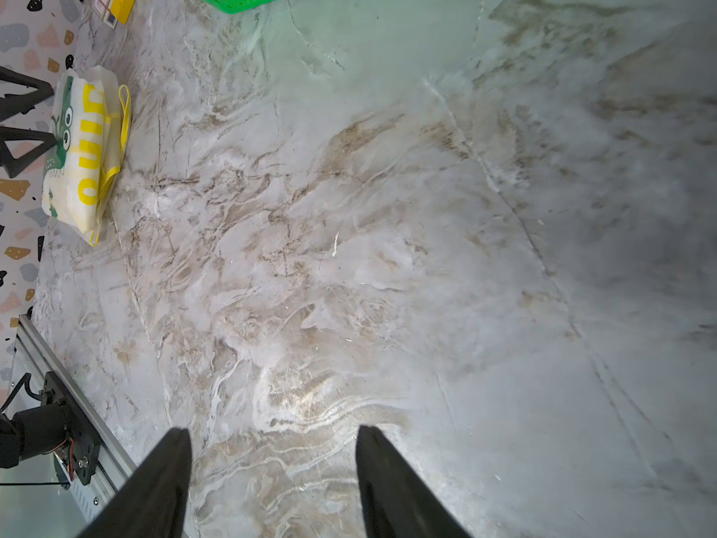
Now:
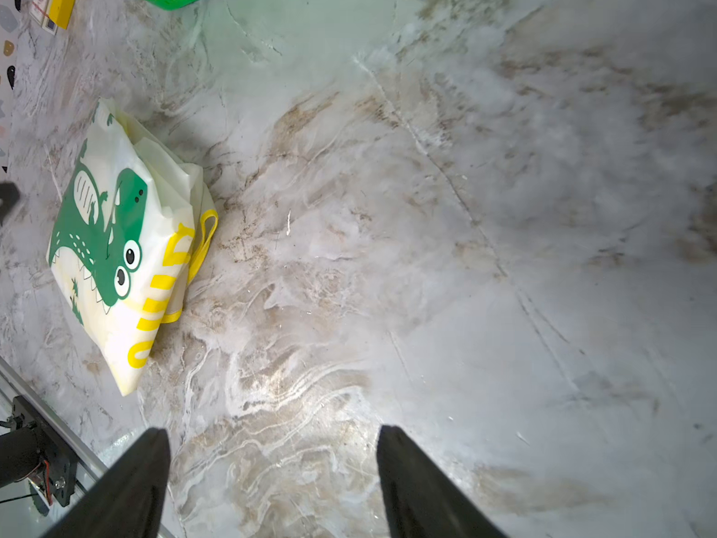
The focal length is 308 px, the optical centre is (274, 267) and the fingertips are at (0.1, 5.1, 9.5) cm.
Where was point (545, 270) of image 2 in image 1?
[629, 337]
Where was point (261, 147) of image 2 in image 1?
[313, 162]
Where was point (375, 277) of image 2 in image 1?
[426, 314]
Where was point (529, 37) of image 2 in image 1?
[636, 76]
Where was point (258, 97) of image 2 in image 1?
[314, 110]
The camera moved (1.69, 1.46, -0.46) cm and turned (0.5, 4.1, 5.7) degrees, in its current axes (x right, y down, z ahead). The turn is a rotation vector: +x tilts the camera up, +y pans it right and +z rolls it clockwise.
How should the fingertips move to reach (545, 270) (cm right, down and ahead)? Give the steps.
Same point in image 1: (629, 337)
Lens distortion: small
Corrected for the turn = (629, 337) rotated by (-0.5, -4.1, -5.7) degrees = (587, 303)
Shift in x = 587 - 545 = 42 px
Pixels from centre = 587 - 274 = 313 px
Depth = (focal length * move right - pixels from centre * move ahead) / shift = (308 * 1.69 - 313 * (-0.46)) / 42 = (520.52 - (-143.98)) / 42 = 664.5 / 42 = 15.8 cm
Right of the camera = (x - centre x) * depth / focal length = (545 - 274) * 15.8 / 308 = 13.9 cm
Down from the camera = (y - centre y) * depth / focal length = (270 - 267) * 15.8 / 308 = 0.2 cm
From the fingertips = (right, down, depth) - fingertips = (13.9, 0.2, 15.8) - (0.1, 5.1, 9.5) = (13.8, -4.9, 6.3) cm
Is that point where the fingertips would close? no
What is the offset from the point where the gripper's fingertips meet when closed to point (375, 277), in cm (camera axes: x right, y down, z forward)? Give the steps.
Same point in image 1: (426, 314)
Lens distortion: small
Corrected for the turn = (426, 314) rotated by (-0.5, -4.1, -5.7) degrees = (404, 301)
Shift in x = 404 - 375 = 29 px
Pixels from centre = 404 - 274 = 130 px
Depth = (focal length * move right - pixels from centre * move ahead) / shift = (308 * 1.69 - 130 * (-0.46)) / 29 = (520.52 - (-59.8)) / 29 = 580.32 / 29 = 20.0 cm
Right of the camera = (x - centre x) * depth / focal length = (375 - 274) * 20.0 / 308 = 6.6 cm
Down from the camera = (y - centre y) * depth / focal length = (277 - 267) * 20.0 / 308 = 0.6 cm
From the fingertips = (right, down, depth) - fingertips = (6.6, 0.6, 20.0) - (0.1, 5.1, 9.5) = (6.5, -4.5, 10.5) cm
Is that point where the fingertips would close? no
